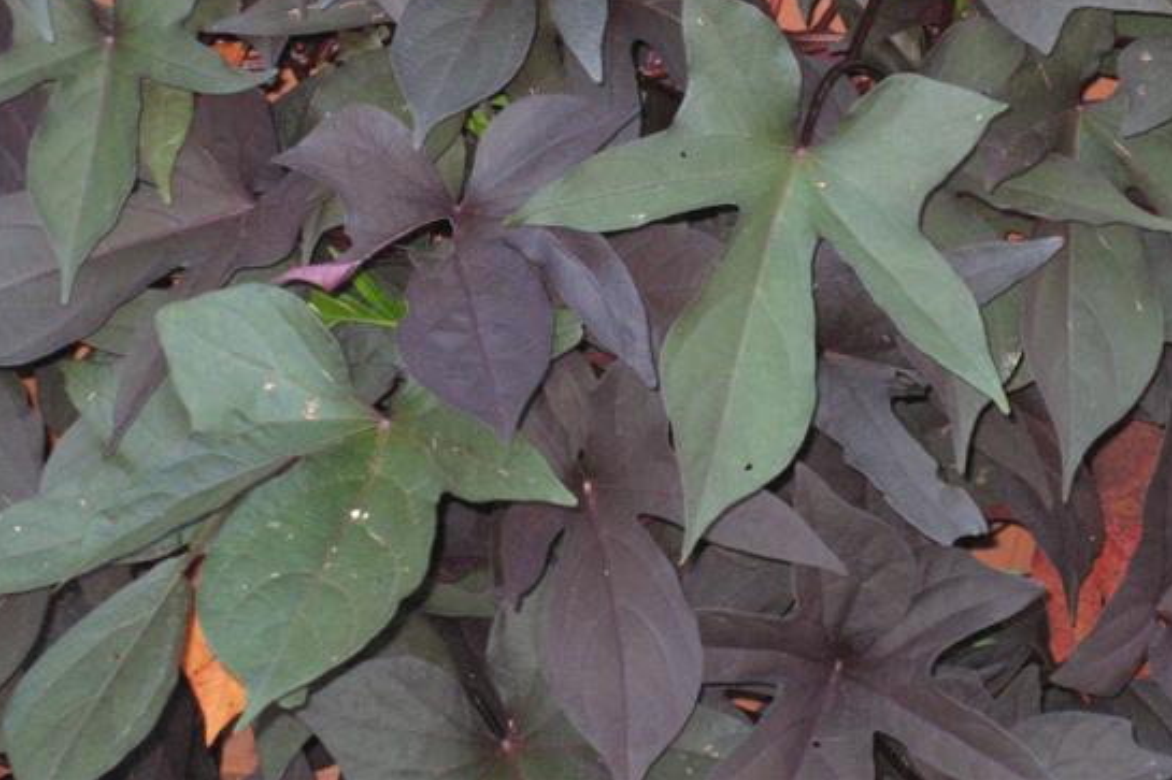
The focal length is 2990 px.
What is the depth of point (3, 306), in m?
0.646
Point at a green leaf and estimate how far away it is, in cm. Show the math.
Position in the image: (777, 239)
Edge pixels: (687, 549), (773, 24)
Size in pixels = √((773 − 687)² + (549 − 24)²) = 532 px
Real size ≈ 10.6 cm
Depth = focal length × real size ÷ size in pixels = 2990 × 10.6 ÷ 532 = 59.6 cm
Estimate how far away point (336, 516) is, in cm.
61.2
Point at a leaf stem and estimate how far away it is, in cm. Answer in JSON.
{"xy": [852, 48], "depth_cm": 67.0}
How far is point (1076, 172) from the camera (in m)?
0.631
